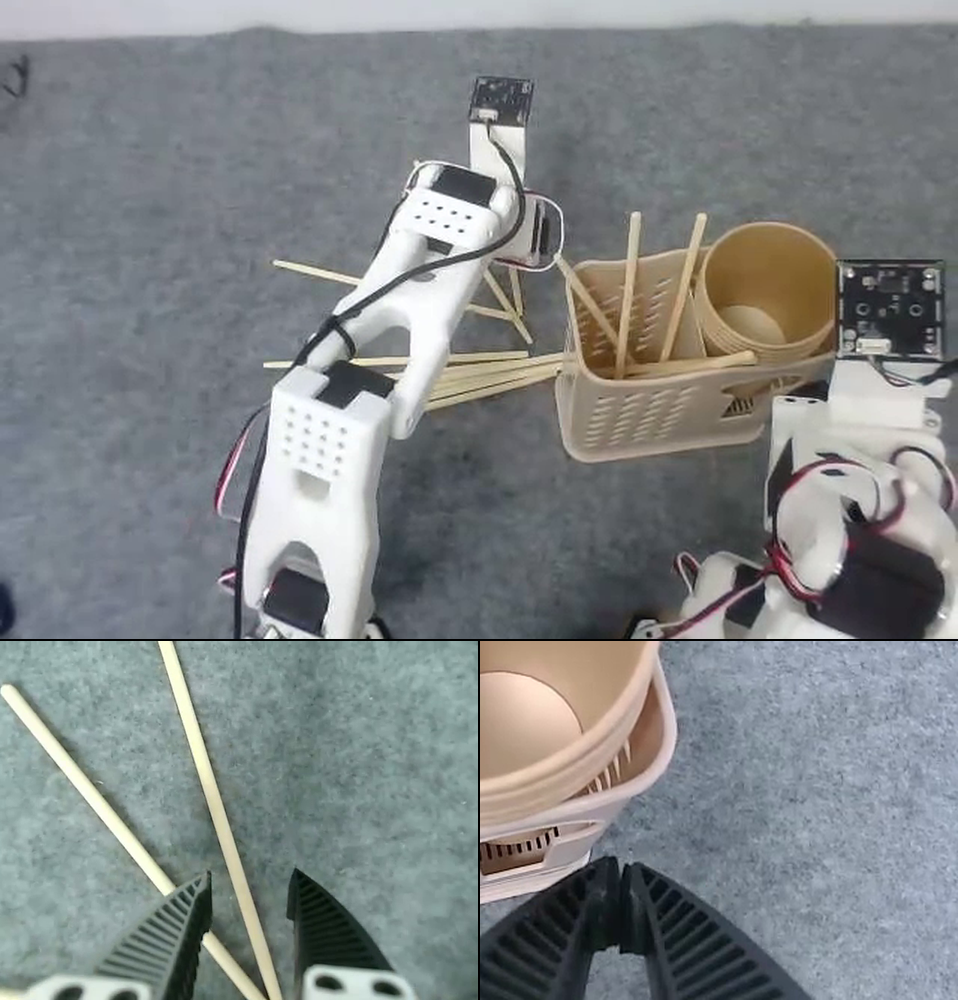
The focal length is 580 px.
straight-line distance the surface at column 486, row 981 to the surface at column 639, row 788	0.06 metres
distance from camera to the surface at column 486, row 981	0.09 metres
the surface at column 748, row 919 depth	0.30 metres
